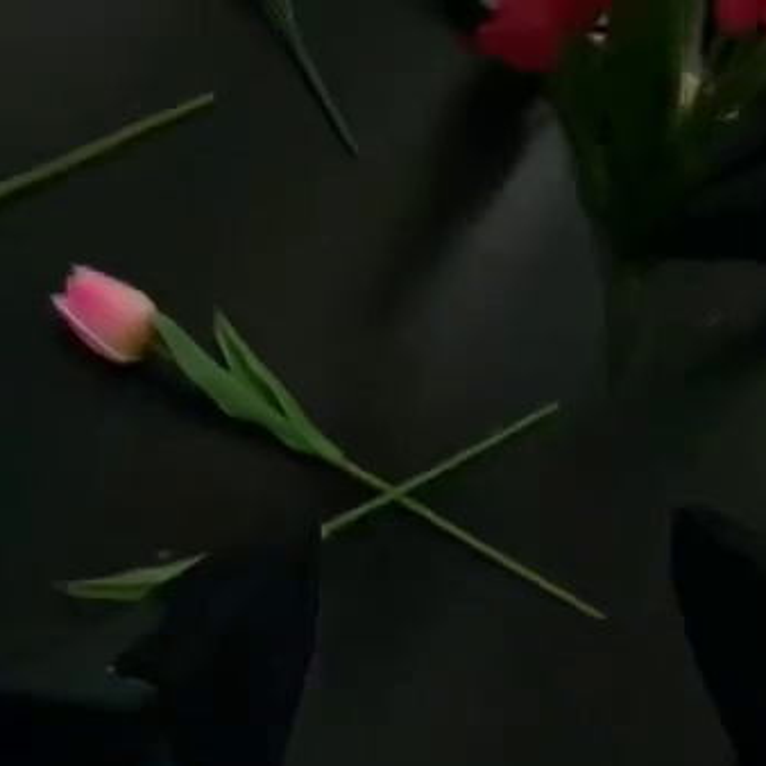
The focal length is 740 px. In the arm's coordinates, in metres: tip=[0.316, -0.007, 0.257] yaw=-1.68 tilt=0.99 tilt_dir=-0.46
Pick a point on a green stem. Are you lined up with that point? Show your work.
Green stem: pixel (347, 465)
Going straight down, the gripper lands at: (174, 746)
Error right in the picture ~ 0.061 m
Error up in the picture ~ 0.139 m
Picture right, in the arm's axes = (cos(yaw), sin(yaw)) = (cos(-1.68), sin(-1.68)) = (-0.109, -0.994)
Picture up, in the arm's axes = (-sin(yaw), cos(yaw)) = (0.994, -0.109)
Move = error right * picture right + error up * picture up = 0.061 * (-0.109, -0.994) + 0.139 * (0.994, -0.109) = (0.132, -0.076) m
New position = tip + move = (0.316, -0.007) + (0.132, -0.076) = (0.448, -0.083) m
Distance to move = sqrt(0.132**2 + (-0.076)**2) = 0.152 m
Lined up (within 0.02 m)? 0.152 >= 0.02, so no
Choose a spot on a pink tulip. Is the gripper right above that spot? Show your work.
Pink tulip: pixel (105, 309)
Going straight down, the gripper lands at: (174, 746)
Error right in the picture ~ -0.072 m
Error up in the picture ~ 0.177 m
Picture right, in the arm's axes = (cos(yaw), sin(yaw)) = (cos(-1.68), sin(-1.68)) = (-0.109, -0.994)
Picture up, in the arm's axes = (-sin(yaw), cos(yaw)) = (0.994, -0.109)
Move = error right * picture right + error up * picture up = -0.072 * (-0.109, -0.994) + 0.177 * (0.994, -0.109) = (0.184, 0.052) m
New position = tip + move = (0.316, -0.007) + (0.184, 0.052) = (0.500, 0.045) m
Distance to move = sqrt(0.184**2 + 0.052**2) = 0.191 m
Lined up (within 0.02 m)? 0.191 >= 0.02, so no
